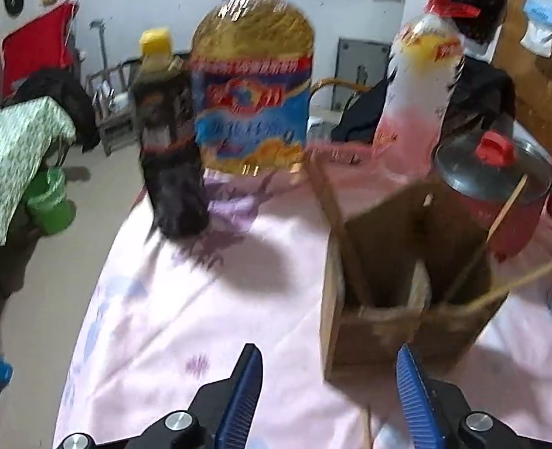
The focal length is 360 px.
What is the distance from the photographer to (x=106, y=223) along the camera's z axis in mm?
1631

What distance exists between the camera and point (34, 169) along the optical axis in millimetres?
1401

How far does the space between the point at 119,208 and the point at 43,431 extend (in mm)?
1118

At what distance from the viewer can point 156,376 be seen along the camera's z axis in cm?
33.1

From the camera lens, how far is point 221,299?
0.41 m

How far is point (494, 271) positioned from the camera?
0.26m

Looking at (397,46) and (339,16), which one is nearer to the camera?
(397,46)

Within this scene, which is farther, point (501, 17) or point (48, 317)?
point (48, 317)

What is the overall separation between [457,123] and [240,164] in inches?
26.17

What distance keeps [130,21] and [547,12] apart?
241.1 centimetres

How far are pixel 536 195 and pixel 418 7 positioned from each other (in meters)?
1.89

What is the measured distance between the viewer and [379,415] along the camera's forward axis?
0.980 ft

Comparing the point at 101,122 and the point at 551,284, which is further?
the point at 101,122

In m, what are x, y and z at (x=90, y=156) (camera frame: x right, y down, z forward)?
(-1.230, -0.467, 2.129)

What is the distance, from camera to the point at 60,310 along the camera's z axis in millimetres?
1251

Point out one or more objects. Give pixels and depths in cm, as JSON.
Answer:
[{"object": "cloth", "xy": [142, 309], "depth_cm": 39.0}, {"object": "oil bottle", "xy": [251, 81], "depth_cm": 42.0}, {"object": "tablecloth", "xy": [213, 333], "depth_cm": 37.3}]

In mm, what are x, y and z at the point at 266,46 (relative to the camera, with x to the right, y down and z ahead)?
(-18, -215, 400)

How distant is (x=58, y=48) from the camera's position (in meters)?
1.88
